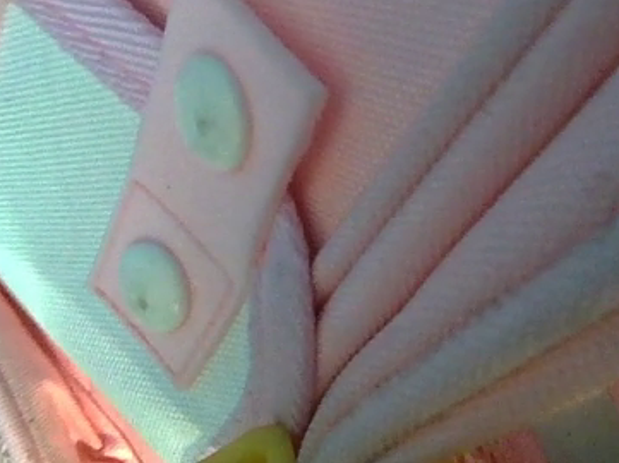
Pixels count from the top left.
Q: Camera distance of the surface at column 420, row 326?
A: 6.8 cm
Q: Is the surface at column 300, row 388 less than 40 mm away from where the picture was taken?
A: no
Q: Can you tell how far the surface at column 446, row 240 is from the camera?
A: 6.8 cm
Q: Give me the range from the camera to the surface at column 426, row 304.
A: 6.8 cm
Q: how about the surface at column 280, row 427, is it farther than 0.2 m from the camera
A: no
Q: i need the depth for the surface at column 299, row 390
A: 8.2 cm
